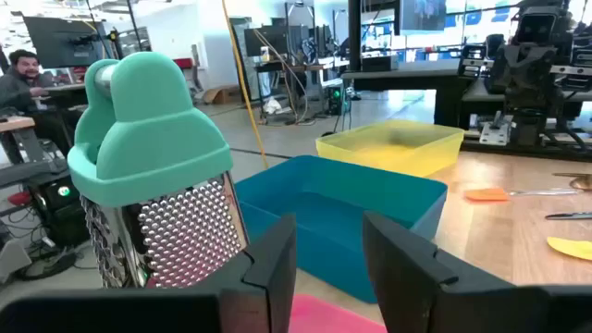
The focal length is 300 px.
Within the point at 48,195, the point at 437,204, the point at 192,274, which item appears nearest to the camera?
the point at 192,274

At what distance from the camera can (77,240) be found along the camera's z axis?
202.1cm

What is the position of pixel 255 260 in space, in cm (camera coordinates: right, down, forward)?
(-1.0, 2.1, 7.0)

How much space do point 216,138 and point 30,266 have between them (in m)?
2.361

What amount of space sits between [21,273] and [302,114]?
380.7 centimetres

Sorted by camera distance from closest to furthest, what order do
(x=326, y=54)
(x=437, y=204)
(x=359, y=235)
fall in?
(x=437, y=204), (x=359, y=235), (x=326, y=54)

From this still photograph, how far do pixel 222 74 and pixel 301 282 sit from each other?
252.02 inches

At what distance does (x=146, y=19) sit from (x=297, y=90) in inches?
145.24

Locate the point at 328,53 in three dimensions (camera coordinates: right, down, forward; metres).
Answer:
(0.532, -2.046, 5.256)

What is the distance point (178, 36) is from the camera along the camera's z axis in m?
6.002

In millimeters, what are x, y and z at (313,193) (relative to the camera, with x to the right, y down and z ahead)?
(26, 43, 533)

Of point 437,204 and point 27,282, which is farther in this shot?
point 27,282

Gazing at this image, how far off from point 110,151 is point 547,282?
1.305ft

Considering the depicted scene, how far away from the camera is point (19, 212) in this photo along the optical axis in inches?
82.14

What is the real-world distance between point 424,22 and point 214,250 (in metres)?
1.196

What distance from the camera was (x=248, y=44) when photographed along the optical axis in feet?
15.674

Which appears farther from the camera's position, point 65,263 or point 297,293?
point 65,263

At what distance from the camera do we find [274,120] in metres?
4.880

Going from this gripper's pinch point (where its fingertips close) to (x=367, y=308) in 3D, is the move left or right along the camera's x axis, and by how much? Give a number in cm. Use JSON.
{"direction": "right", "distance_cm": 5.8}

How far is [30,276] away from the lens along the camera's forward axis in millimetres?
1716

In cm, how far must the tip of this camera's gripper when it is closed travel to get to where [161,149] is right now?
9.5

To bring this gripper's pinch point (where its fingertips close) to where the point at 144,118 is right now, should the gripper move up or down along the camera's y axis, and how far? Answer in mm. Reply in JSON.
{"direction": "up", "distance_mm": 44}

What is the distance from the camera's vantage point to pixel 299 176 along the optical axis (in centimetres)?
53.2

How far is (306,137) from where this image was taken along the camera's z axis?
3870mm

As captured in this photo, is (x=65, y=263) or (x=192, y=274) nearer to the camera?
(x=192, y=274)

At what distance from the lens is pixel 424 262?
0.221 ft

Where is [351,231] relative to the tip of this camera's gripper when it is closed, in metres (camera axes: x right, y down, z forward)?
(0.063, 0.067, 0.308)
